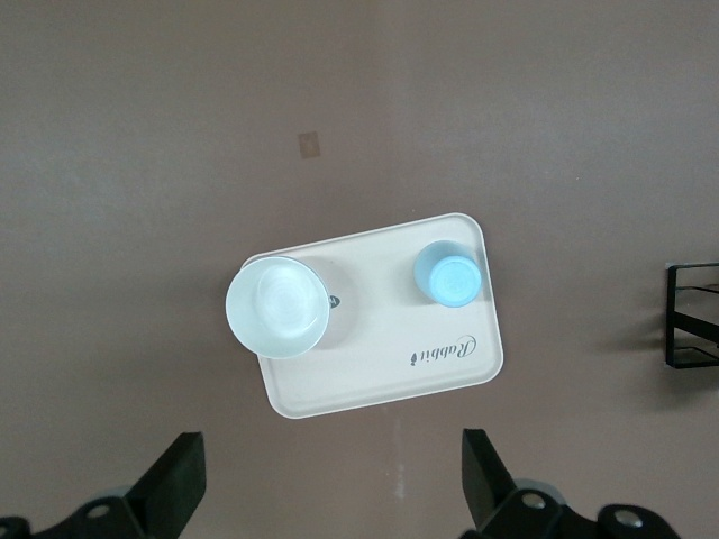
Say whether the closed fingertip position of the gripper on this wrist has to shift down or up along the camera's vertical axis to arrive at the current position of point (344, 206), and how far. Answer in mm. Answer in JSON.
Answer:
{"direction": "up", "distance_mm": 146}

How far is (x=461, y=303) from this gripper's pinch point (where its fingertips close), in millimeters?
322

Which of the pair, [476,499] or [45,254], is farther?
[45,254]

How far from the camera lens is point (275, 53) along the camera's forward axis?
1.664 feet

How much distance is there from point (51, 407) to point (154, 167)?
0.355 meters

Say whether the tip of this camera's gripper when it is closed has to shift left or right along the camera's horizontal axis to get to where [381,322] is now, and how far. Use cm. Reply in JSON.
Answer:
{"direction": "right", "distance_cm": 3.4}

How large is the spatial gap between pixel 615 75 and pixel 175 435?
0.711 m

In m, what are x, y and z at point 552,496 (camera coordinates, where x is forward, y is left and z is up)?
(0.106, -0.047, -0.055)

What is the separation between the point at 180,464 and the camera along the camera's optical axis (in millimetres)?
130

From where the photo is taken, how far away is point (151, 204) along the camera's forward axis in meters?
0.538

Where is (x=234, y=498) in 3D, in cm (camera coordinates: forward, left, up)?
(59.5, 17.7, -30.8)

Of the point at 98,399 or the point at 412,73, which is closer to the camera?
the point at 412,73

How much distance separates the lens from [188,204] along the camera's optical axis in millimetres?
536

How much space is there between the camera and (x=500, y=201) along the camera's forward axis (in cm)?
52.7

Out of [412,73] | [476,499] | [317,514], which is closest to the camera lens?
[476,499]

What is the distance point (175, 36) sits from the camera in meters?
0.507

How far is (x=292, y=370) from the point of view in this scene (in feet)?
1.851

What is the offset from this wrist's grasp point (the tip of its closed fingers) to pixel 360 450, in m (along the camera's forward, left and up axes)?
(0.416, -0.006, -0.174)

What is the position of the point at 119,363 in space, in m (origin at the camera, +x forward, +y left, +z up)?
(0.570, 0.321, -0.117)

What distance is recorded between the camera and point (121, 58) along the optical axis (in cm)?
51.3

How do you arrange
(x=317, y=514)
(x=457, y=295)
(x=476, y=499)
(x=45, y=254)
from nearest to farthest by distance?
(x=476, y=499) < (x=457, y=295) < (x=45, y=254) < (x=317, y=514)

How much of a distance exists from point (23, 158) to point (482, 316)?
0.603 meters

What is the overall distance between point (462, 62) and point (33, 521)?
835 millimetres

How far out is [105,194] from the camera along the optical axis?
537 millimetres

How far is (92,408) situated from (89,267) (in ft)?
0.627

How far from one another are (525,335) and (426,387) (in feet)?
0.468

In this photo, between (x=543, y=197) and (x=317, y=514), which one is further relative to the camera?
(x=317, y=514)
